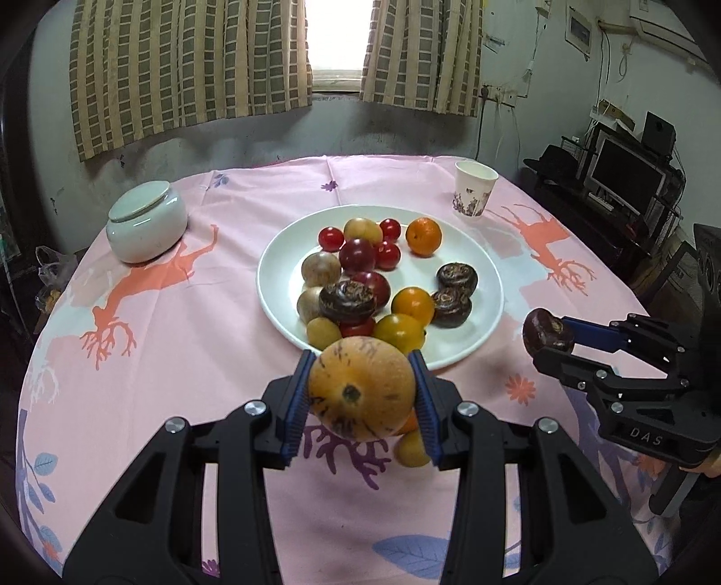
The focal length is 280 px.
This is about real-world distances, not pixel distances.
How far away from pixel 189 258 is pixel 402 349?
0.962 ft

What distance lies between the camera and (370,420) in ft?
0.29

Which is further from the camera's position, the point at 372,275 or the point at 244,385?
the point at 372,275

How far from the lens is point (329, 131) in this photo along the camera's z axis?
0.91 metres

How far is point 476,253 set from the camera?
0.31 m

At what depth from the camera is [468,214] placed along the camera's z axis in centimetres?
41.3

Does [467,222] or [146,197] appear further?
[467,222]

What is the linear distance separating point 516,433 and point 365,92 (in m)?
0.94

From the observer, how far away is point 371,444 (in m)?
0.18

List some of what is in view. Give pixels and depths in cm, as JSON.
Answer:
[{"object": "speckled orange-yellow round fruit", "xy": [361, 388], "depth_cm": 9.2}]

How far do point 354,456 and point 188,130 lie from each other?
1065mm

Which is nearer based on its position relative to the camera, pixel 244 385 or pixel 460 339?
pixel 244 385

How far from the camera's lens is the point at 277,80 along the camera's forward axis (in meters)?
0.64

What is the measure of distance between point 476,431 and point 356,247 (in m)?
0.24

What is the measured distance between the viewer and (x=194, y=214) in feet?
1.27

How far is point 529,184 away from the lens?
116.5 centimetres

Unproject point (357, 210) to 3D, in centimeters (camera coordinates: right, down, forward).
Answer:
(-0.4, -10.3, 36.9)

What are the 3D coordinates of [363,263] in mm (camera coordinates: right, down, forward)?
(4, -23, 286)
